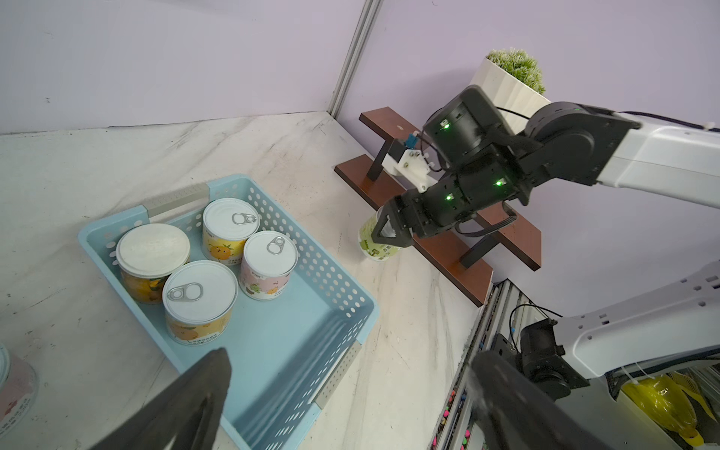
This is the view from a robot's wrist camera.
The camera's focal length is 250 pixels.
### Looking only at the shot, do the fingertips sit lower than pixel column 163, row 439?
no

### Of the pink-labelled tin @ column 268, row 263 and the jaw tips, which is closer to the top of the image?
the pink-labelled tin @ column 268, row 263

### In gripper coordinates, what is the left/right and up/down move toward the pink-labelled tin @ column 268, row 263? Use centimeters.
11.7 to the left, 11.7 down

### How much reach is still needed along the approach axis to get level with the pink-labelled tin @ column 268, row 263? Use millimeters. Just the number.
225

